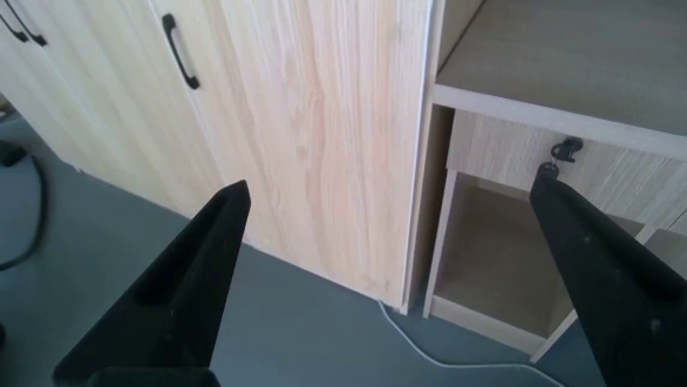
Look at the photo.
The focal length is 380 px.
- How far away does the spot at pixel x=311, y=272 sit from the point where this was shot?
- Estimated at 1.051 m.
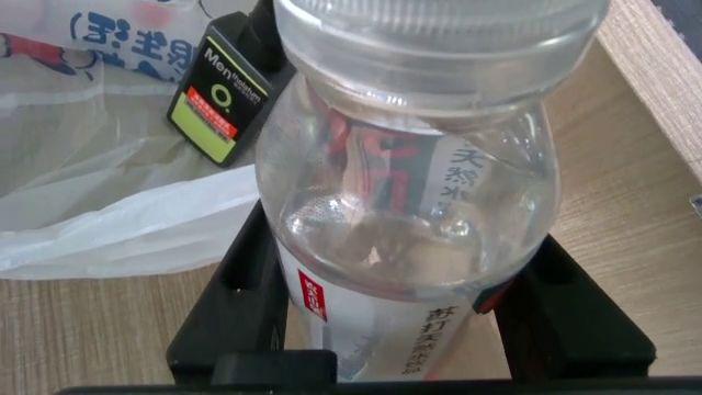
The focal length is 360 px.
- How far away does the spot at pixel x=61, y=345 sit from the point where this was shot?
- Estimated at 0.174 m.
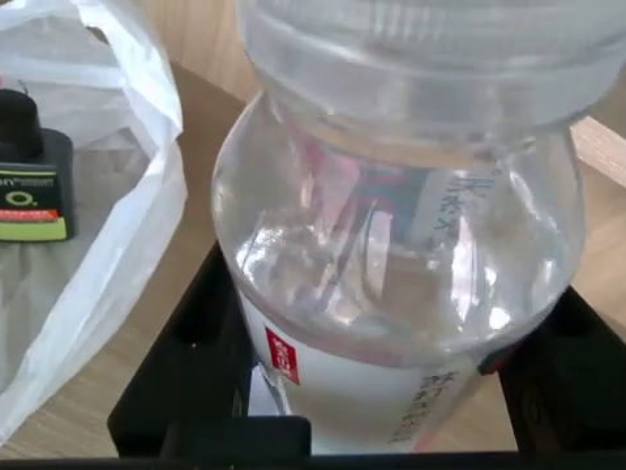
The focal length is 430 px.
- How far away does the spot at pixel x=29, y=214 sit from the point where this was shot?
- Estimated at 0.325 m.
